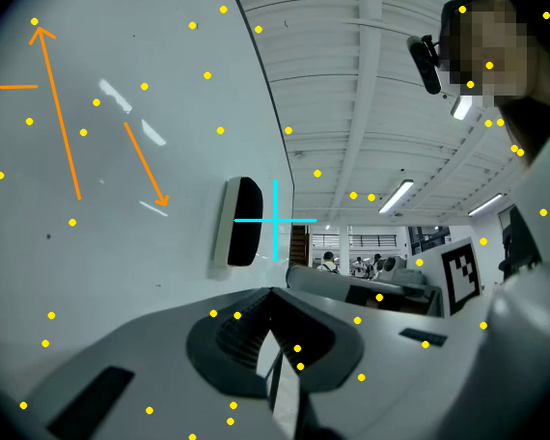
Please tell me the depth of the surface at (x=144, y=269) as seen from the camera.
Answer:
About 0.082 metres.
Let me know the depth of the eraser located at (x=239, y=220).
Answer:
About 0.172 metres.
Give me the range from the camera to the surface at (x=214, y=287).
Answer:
About 0.164 metres.
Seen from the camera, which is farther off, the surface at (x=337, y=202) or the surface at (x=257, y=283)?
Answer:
The surface at (x=337, y=202).
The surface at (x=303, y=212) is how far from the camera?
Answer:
About 3.367 metres.
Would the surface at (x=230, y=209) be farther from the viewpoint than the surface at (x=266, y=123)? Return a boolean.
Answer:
False
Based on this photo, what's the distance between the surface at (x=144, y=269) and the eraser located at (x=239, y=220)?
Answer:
About 0.111 metres.
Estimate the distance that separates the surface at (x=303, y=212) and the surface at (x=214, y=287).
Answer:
About 3.298 metres.
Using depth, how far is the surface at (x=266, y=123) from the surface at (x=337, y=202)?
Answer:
About 2.896 metres.
